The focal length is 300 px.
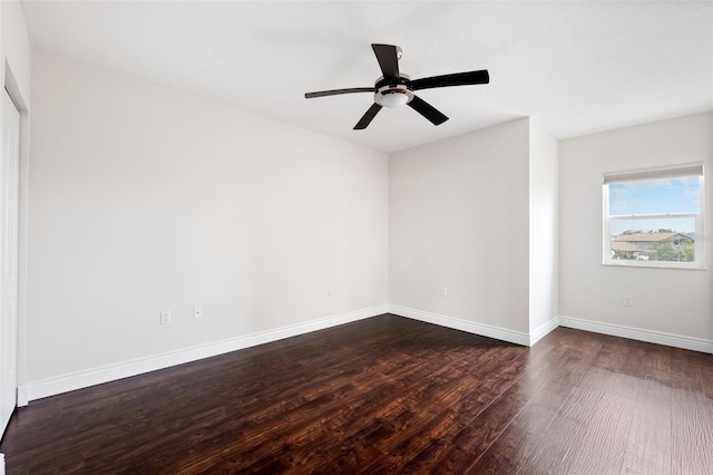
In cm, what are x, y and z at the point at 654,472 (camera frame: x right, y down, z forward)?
(158, 125, 160)

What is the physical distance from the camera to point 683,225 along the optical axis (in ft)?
11.5

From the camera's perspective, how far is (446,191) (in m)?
4.28

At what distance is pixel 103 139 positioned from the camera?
8.40 feet

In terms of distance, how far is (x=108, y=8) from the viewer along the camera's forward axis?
75.4 inches

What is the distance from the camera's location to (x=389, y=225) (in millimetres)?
5082

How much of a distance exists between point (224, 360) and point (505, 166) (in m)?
3.82

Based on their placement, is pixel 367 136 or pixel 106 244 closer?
pixel 106 244

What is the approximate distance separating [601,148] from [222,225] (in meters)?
4.81

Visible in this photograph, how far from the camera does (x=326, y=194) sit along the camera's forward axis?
13.8ft

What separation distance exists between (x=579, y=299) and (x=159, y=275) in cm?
510

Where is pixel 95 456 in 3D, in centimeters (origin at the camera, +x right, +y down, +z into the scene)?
(-148, 124, 171)

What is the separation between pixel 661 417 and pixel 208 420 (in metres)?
3.12

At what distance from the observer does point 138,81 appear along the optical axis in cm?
272

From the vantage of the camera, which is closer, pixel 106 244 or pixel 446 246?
pixel 106 244

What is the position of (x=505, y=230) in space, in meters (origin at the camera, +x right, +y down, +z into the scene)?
(1.81, -0.09, 3.68)

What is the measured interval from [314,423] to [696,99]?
4.60 meters

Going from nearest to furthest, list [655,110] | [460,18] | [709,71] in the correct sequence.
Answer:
1. [460,18]
2. [709,71]
3. [655,110]

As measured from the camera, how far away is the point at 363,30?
2047 mm

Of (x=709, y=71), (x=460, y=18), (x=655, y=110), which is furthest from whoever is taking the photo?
(x=655, y=110)

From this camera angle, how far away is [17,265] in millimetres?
2160

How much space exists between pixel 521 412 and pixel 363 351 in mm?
1593
